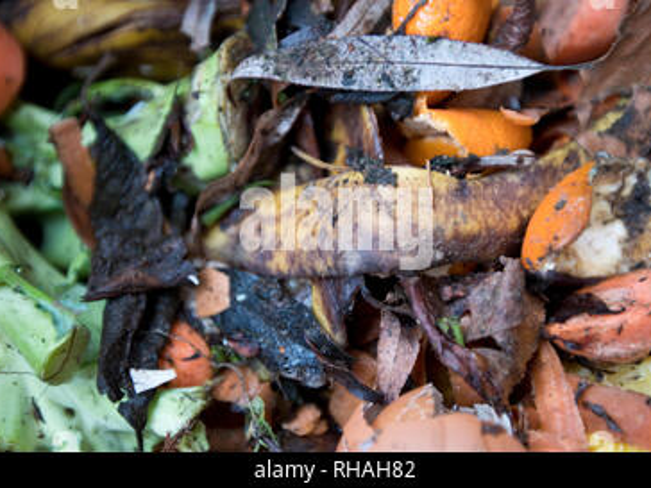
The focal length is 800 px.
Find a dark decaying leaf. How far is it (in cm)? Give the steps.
Pixel: (390, 65)
Edges: (240, 65), (558, 68)
Apparent size = √((558 − 240)² + (68 − 65)²) = 318 px
True size ≈ 12.9 cm
Distance from the camera = focal length × true size / apparent size = 800 × 12.9 / 318 = 32.5 cm
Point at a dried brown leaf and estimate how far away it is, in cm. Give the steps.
Pixel: (396, 354)
Edges: (390, 401), (396, 317)
Apparent size = √((396 − 390)² + (401 − 317)²) = 84 px
True size ≈ 3.3 cm
Distance from the camera = focal length × true size / apparent size = 800 × 3.3 / 84 = 31.4 cm
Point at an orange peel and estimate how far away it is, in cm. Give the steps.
Pixel: (558, 218)
Edges: (526, 269), (592, 163)
Apparent size = √((592 − 526)² + (269 − 163)²) = 125 px
True size ≈ 4.7 cm
Distance from the camera = focal length × true size / apparent size = 800 × 4.7 / 125 = 30.1 cm
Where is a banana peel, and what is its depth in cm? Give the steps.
Pixel: (449, 208)
Edges: (202, 247), (589, 158)
Apparent size = √((589 − 202)² + (247 − 158)²) = 397 px
True size ≈ 15.8 cm
Distance from the camera = focal length × true size / apparent size = 800 × 15.8 / 397 = 31.8 cm
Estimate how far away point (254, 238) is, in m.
0.339
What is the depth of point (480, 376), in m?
0.293
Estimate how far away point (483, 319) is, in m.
0.307
